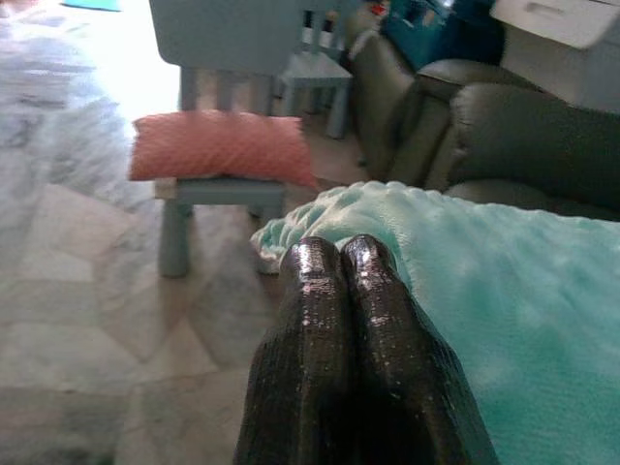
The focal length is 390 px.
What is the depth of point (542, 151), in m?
0.876
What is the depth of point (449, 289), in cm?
10.9
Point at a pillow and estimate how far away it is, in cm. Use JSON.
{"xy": [181, 144], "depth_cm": 94.8}
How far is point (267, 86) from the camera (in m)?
1.118
